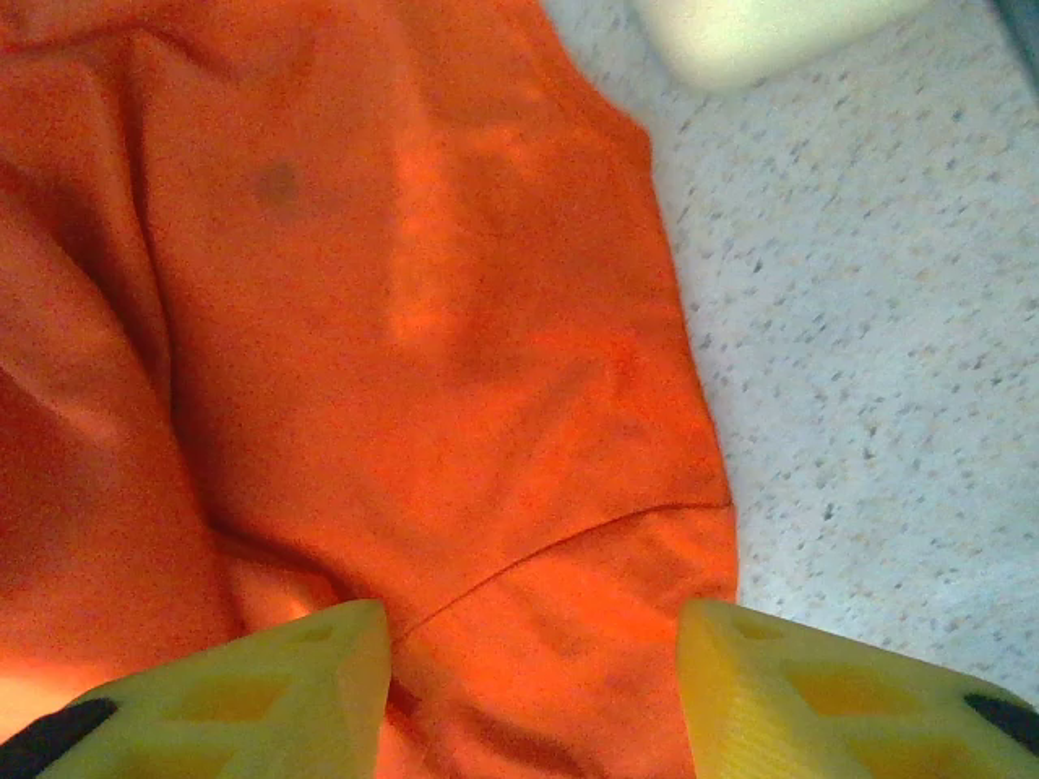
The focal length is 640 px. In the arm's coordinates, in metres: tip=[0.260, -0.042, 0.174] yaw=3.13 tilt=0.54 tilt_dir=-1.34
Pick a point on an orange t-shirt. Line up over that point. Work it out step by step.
Orange t-shirt: at (344, 333)
Spot straight below the gripper: (586, 509)
Gap right in the image ≈ -0.101 m
Gap up in the image ≈ 0.073 m
Image right, in the arm's axes = (cos(yaw), sin(yaw)) = (cos(3.13), sin(3.13)) = (-1.000, 0.012)
Image up, in the arm's axes = (-sin(yaw), cos(yaw)) = (-0.012, -1.000)
Move = gap right × image right + gap up × image up = -0.101 × (-1.000, 0.012) + 0.073 × (-0.012, -1.000) = (0.100, -0.074) m
New position = tip + move = (0.260, -0.042) + (0.100, -0.074) = (0.360, -0.116) m
Distance to move = √(0.100² + (-0.074)²) = 0.124 m
Lined up before moving (within 0.02 m)? 0.124 ≥ 0.02, so no
